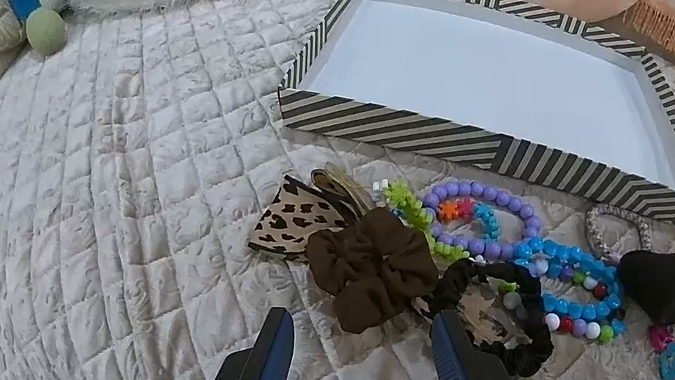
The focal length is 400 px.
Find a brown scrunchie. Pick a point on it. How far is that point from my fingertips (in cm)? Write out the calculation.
Where the fingertips would meet: pixel (359, 331), depth ≈ 13.1 cm
Brown scrunchie: pixel (374, 263), depth ≈ 17.2 cm
Forward = object depth - fingertip depth = 17.2 - 13.1 = 4.1 cm
Right of the fingertips ≈ 0.6 cm
Down from the fingertips ≈ -2.0 cm
Total distance = √(forward² + right² + down²) = √(4.1² + 0.6² + (-2.0)²) = 4.6 cm
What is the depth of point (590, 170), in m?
0.224
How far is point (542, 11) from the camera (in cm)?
34.0
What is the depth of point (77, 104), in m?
0.295
